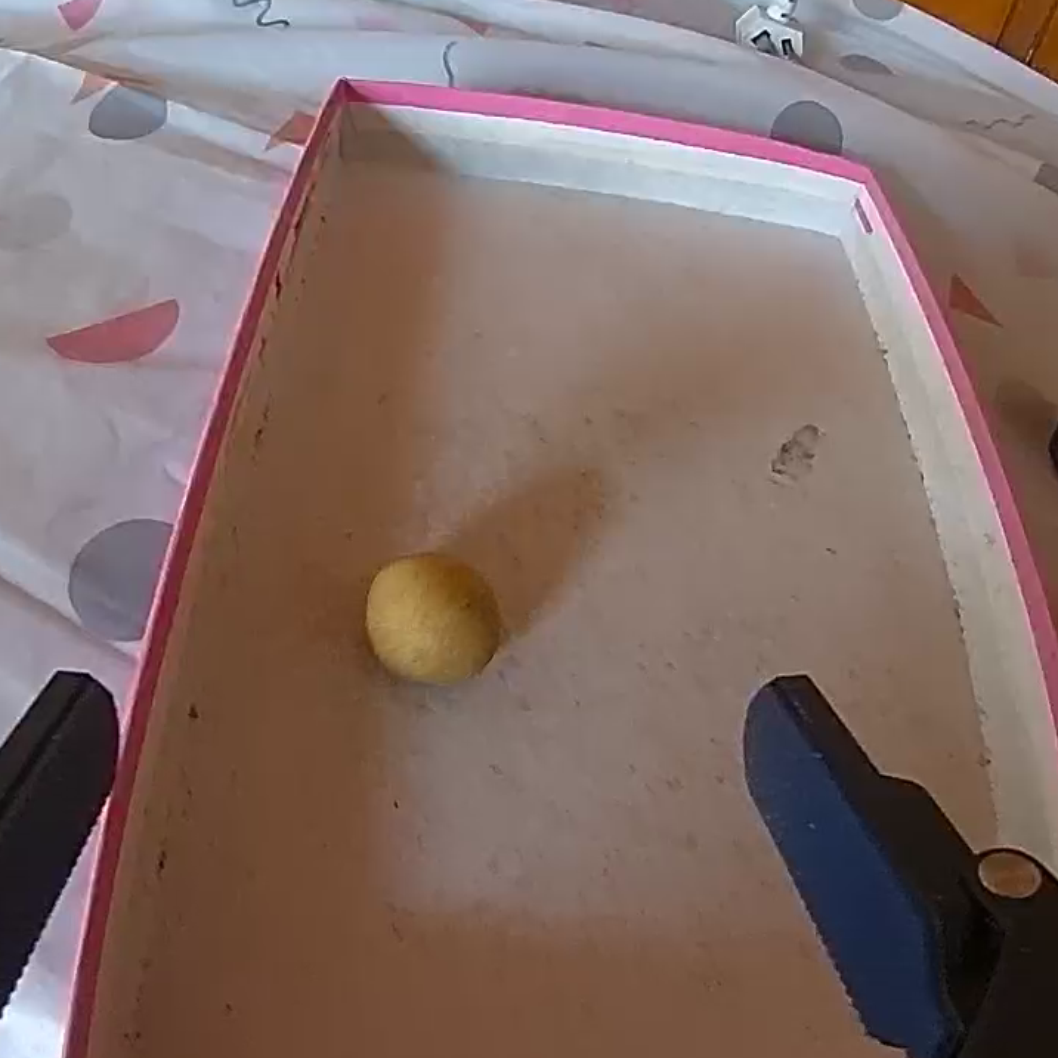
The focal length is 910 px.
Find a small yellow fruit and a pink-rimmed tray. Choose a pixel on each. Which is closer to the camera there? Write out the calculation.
Small yellow fruit: pixel (432, 618), depth ≈ 16.9 cm
Pink-rimmed tray: pixel (473, 973), depth ≈ 14.6 cm
Depths: 14.6 < 16.9
Closer: pink-rimmed tray
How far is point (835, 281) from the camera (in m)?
0.283
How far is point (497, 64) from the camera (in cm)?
33.2
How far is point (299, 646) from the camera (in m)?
0.186
